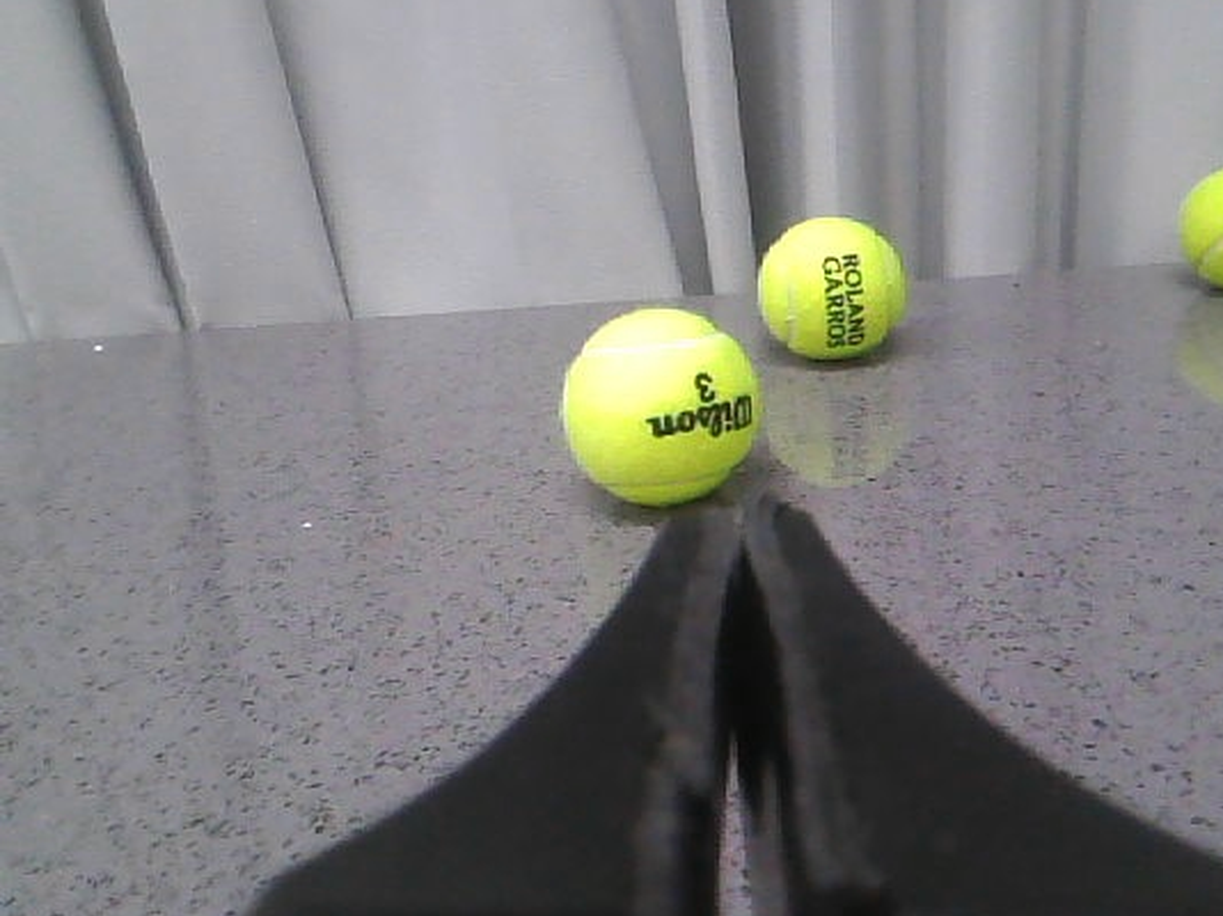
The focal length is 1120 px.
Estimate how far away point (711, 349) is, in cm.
37.5
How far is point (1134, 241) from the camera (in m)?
0.670
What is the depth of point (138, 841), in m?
0.251
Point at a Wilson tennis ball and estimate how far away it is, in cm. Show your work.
Location: (658, 399)
Edge pixels: (562, 407), (759, 407)
Apparent size = 759 - 562 = 197 px
Real size ~ 6.6 cm
Distance = focal length * real size / apparent size = 1120 * 6.6 / 197 = 37.5 cm
